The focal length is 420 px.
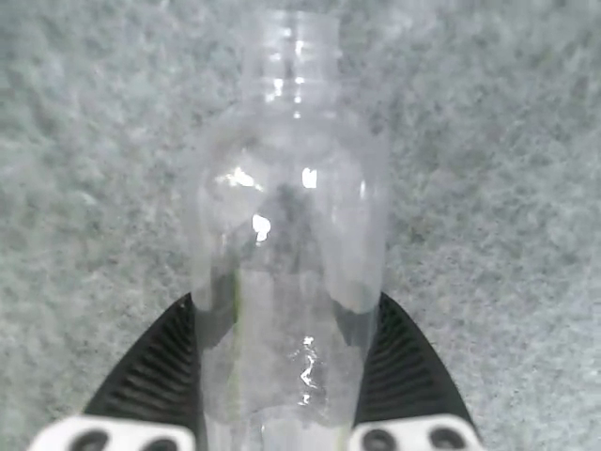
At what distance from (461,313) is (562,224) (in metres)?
0.04

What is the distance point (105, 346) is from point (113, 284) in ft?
0.07

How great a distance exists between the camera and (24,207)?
0.339 feet

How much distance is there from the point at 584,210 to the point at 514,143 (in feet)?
0.09

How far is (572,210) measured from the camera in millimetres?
108

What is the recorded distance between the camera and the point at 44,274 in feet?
0.36

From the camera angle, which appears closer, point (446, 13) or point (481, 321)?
point (446, 13)

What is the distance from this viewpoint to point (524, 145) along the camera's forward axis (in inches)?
3.98

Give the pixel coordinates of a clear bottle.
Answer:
(291, 187)

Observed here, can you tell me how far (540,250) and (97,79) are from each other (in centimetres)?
11.6

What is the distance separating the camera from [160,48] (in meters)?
0.09

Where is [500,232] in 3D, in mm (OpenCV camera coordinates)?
(49, 2, 110)

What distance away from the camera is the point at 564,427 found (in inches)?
5.39

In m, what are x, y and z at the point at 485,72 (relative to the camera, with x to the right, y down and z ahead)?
(0.039, -0.034, 0.095)

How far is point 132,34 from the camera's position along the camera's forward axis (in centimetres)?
9.1

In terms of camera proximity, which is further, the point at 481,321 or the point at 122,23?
the point at 481,321

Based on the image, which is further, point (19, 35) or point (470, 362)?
point (470, 362)

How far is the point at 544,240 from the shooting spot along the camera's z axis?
0.11 meters
